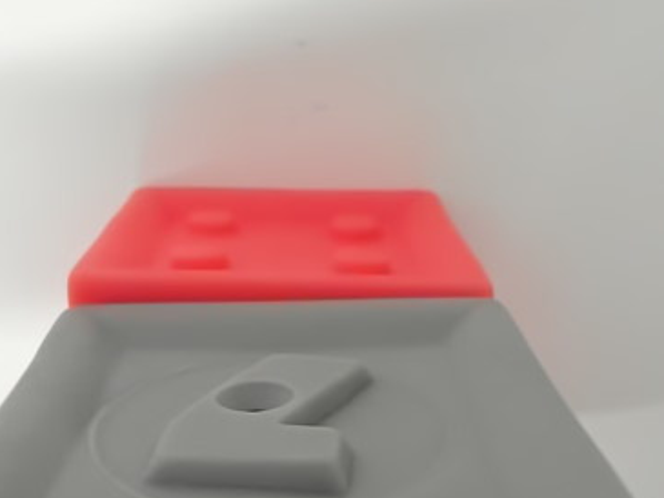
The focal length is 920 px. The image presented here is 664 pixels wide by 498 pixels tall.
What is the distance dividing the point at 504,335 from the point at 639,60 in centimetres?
7.8

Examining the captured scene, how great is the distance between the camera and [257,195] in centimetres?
16.1

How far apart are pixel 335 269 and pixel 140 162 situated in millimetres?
56

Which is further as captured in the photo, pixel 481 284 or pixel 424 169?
pixel 424 169

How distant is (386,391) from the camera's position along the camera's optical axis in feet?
0.31

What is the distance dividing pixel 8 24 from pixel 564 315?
0.365ft

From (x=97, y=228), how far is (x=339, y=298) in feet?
0.21

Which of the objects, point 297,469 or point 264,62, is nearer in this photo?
point 297,469

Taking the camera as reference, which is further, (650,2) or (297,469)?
(650,2)

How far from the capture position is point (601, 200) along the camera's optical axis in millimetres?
167

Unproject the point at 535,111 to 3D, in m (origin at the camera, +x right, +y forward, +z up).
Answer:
(0.035, 0.163, 0.024)

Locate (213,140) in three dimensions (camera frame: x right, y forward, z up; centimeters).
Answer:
(-2.1, 16.2, 1.9)

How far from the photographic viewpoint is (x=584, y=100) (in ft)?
0.53

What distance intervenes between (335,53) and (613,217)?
5.8cm

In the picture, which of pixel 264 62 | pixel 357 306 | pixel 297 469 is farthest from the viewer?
pixel 264 62

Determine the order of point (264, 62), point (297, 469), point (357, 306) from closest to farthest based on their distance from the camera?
point (297, 469)
point (357, 306)
point (264, 62)

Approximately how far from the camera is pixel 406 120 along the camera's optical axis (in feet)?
0.53

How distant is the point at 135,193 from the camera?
16.0cm

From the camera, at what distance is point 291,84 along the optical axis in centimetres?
16.0

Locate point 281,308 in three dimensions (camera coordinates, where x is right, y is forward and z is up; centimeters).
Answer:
(-0.6, 10.9, -0.7)

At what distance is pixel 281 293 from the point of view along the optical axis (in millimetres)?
115

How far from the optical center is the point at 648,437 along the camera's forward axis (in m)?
0.18

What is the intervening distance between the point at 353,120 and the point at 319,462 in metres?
0.09
